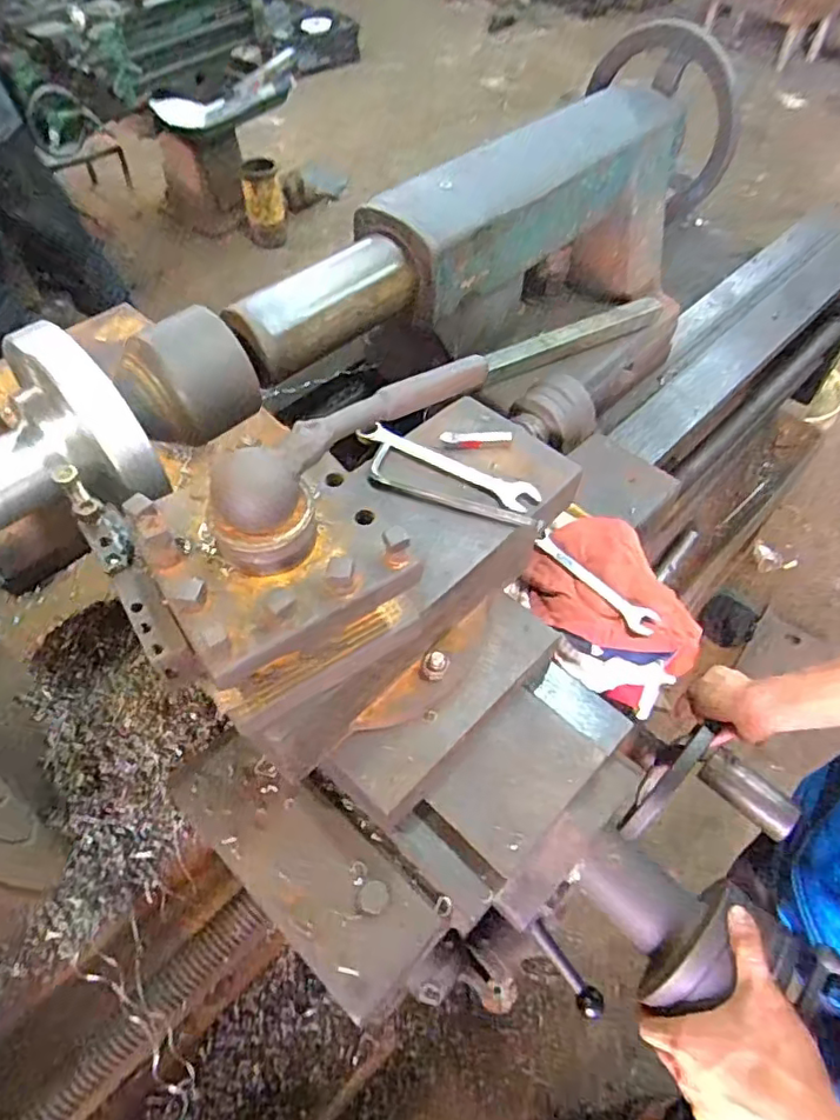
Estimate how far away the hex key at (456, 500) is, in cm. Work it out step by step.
Edge pixels: (376, 452), (540, 532)
Physical size across the view ≈ 14.7 cm
Size in the image = √((540 − 376)² + (532 − 452)²) = 182 px
Focal length ≈ 670 px
Distance = focal length × physical size / size in the image = 670 × 14.7 / 182 = 54.1 cm
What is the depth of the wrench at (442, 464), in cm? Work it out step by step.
Edge pixels: (359, 433), (539, 504)
Physical size across the view ≈ 16.3 cm
Size in the image = √((539 − 359)² + (504 − 433)²) = 193 px
Distance = focal length × physical size / size in the image = 670 × 16.3 / 193 = 56.6 cm
